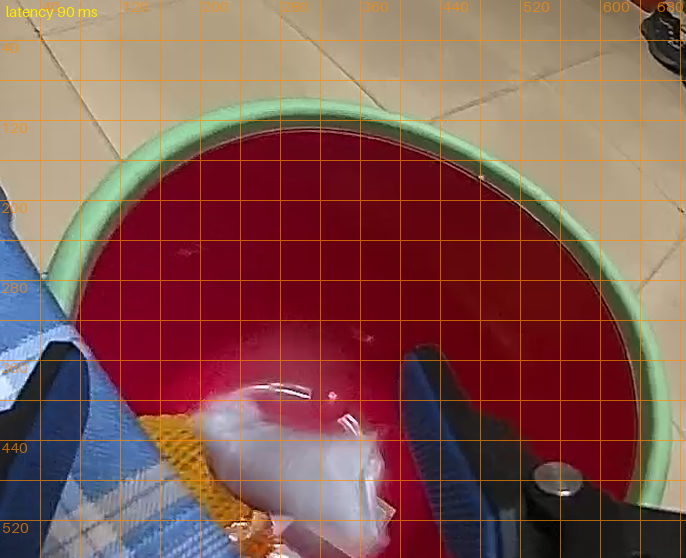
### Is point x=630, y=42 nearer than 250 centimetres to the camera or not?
yes

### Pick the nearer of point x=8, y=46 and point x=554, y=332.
point x=554, y=332

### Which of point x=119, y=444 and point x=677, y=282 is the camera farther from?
point x=677, y=282

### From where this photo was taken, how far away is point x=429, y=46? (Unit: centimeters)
136.3 centimetres

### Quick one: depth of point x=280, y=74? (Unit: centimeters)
114.9 centimetres

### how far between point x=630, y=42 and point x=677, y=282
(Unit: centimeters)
97.2 centimetres

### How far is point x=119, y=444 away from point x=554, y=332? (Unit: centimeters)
21.8 centimetres

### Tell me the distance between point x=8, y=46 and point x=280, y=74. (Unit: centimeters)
51.4 centimetres

